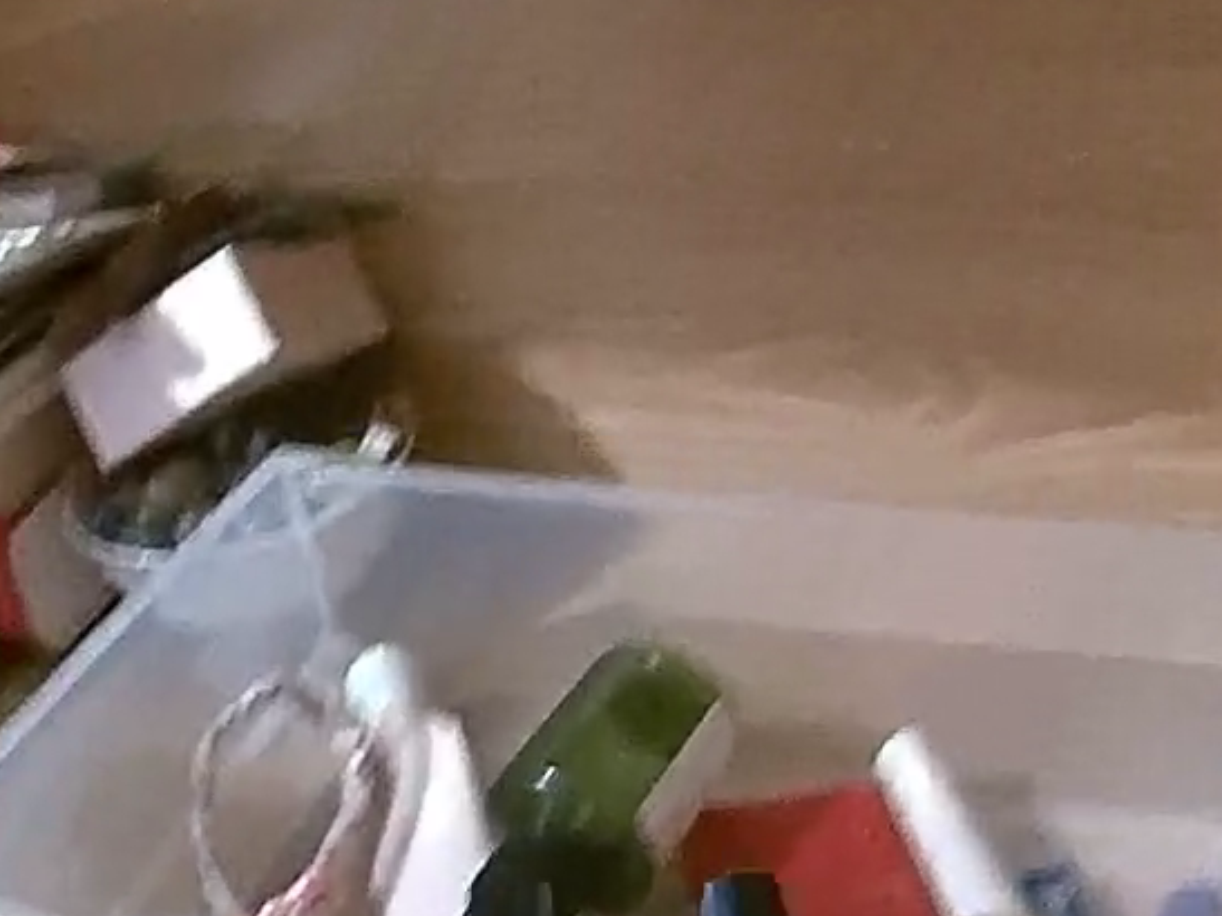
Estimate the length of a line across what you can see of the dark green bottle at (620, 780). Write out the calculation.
True size ~ 3.9 cm
Endpoints: (544, 720), (682, 830)
Apparent size = sqrt((682 - 544)**2 + (830 - 720)**2) = 176 px
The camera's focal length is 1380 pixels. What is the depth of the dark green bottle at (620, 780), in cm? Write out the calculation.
Distance = focal length * true size / apparent size = 1380 * 3.9 / 176 = 30.6 cm
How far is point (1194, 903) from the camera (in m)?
0.27
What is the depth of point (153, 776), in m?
0.30
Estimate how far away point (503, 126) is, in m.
0.38
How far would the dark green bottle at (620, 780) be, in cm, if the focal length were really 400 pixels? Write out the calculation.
Distance = focal length * true size / apparent size = 400 * 3.9 / 176 = 8.9 cm
